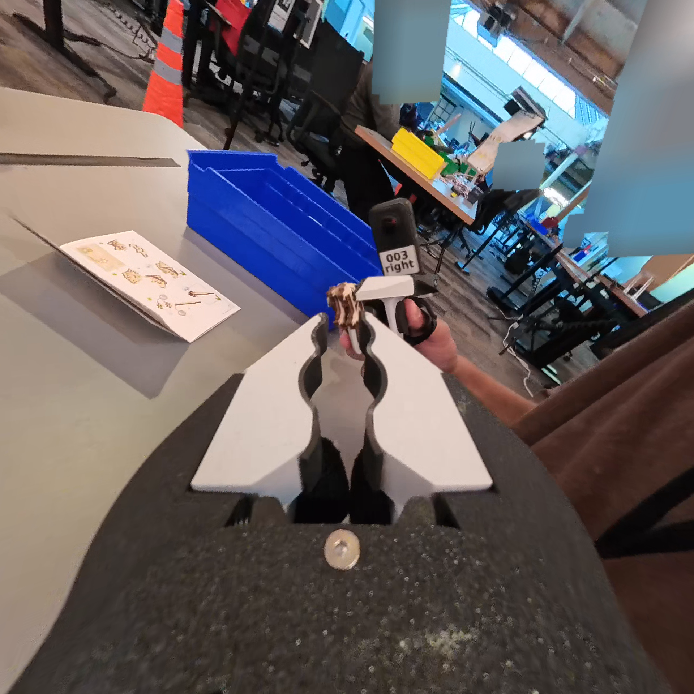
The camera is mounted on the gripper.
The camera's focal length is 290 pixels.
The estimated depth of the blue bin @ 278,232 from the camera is 15 in.
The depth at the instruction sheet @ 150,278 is 13 in.
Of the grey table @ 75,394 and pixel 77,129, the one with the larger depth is pixel 77,129.
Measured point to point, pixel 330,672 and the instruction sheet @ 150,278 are 15 in apart.
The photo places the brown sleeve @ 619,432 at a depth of 9 in.
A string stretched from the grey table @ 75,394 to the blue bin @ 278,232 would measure 10 in.
